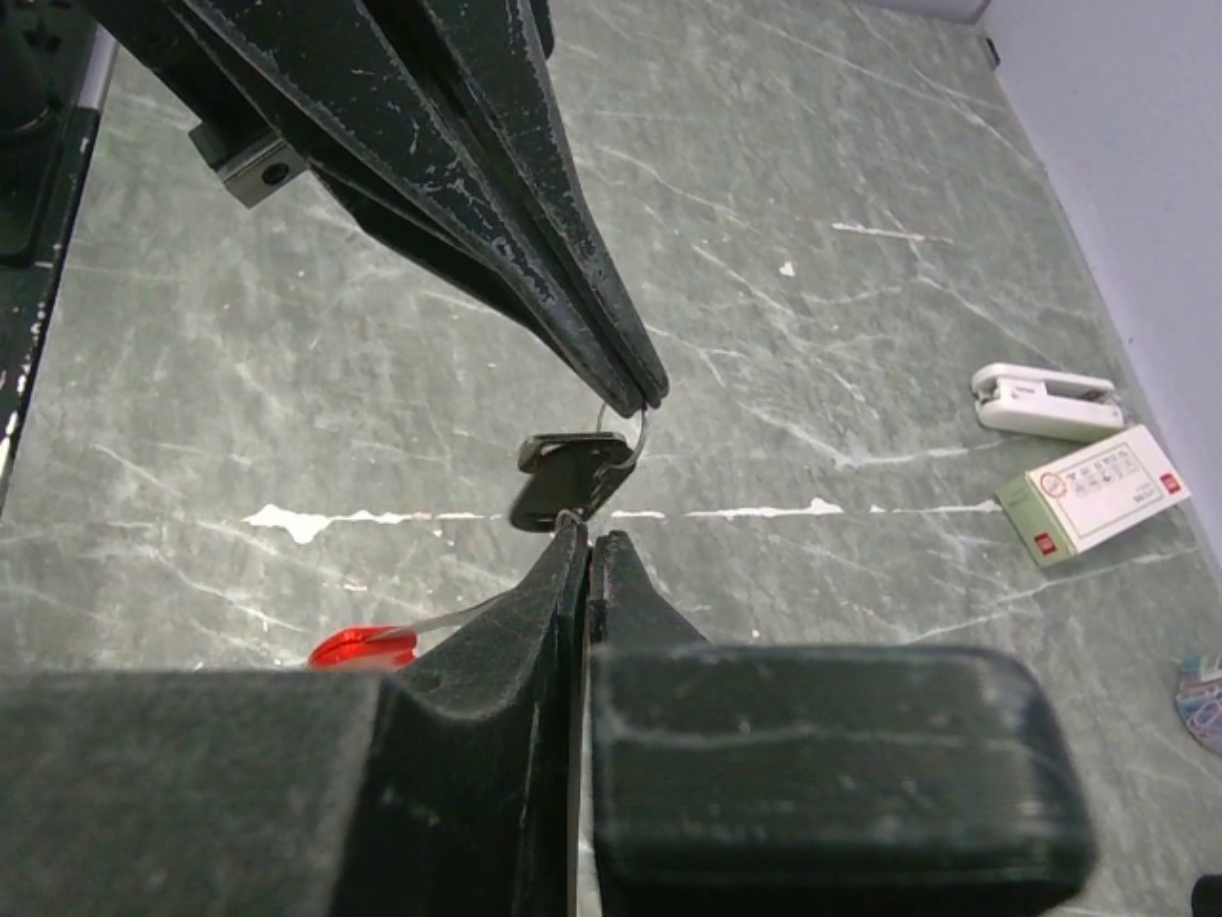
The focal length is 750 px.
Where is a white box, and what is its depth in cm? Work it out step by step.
Position in the image: (1117, 482)
Edge pixels: (1073, 455), (1113, 535)
Size in the image = √((1113 - 1073)² + (535 - 455)²) = 89 px
Physical size ≈ 5.4 cm
Distance from the camera = focal length × physical size / size in the image = 750 × 5.4 / 89 = 45.5 cm
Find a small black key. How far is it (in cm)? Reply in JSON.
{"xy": [575, 469], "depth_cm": 17.0}
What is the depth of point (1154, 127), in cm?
58.0
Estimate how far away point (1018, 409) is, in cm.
48.8
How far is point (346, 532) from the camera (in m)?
0.37
